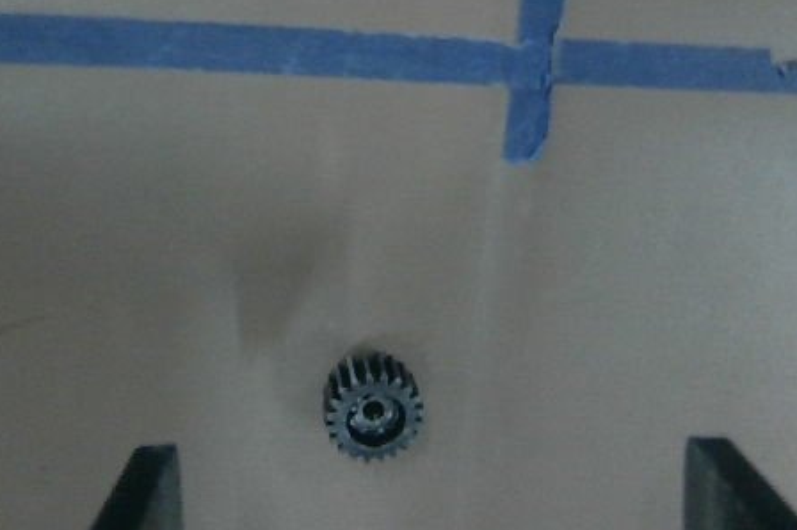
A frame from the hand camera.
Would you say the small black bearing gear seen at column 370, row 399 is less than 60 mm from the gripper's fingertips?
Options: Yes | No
Yes
